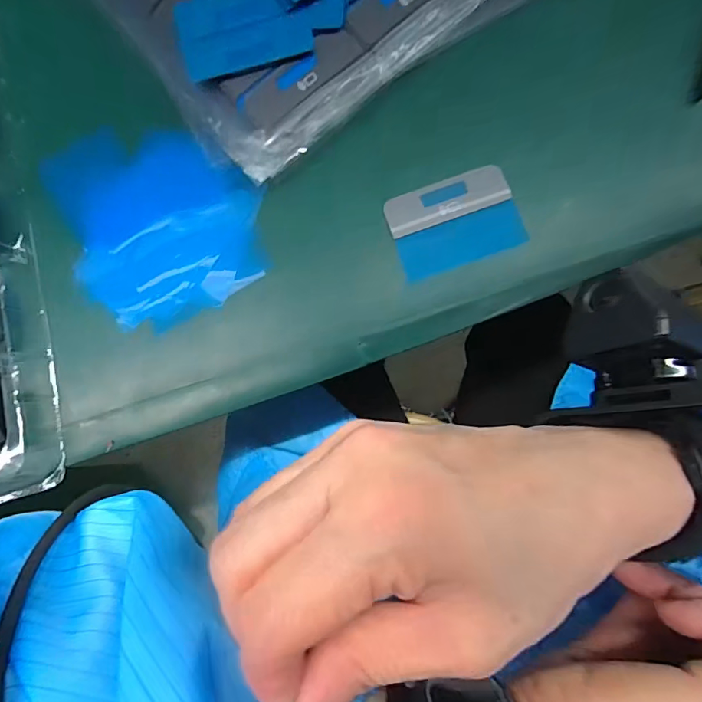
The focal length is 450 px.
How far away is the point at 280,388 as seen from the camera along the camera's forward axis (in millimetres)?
249

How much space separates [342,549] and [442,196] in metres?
0.22

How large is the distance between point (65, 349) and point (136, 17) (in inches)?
7.88

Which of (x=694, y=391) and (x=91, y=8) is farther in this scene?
(x=91, y=8)

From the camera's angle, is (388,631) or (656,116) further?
(656,116)

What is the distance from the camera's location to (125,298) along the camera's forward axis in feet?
0.82

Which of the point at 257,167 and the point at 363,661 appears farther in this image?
the point at 257,167

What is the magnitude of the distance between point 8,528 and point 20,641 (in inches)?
1.54

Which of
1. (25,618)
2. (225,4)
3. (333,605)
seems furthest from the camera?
(225,4)

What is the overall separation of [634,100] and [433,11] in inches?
5.12

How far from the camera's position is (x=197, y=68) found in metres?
0.25

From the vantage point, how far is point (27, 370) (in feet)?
0.80

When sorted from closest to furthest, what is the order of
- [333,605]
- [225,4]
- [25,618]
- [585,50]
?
[333,605], [25,618], [225,4], [585,50]

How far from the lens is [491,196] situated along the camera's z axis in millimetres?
269

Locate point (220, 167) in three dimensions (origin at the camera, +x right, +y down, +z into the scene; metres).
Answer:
(-0.079, -0.106, 0.260)

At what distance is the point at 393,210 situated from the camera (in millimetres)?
267

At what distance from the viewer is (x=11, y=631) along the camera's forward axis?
5.07 inches

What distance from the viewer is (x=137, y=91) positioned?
0.26 meters

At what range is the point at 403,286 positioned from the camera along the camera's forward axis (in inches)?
10.16

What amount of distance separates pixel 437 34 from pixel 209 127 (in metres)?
0.14

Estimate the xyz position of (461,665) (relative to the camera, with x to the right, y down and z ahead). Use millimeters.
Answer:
(25, 76, 110)

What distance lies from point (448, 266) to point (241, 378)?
132 millimetres

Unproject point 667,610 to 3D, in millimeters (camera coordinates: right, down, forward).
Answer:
(108, 91, 167)
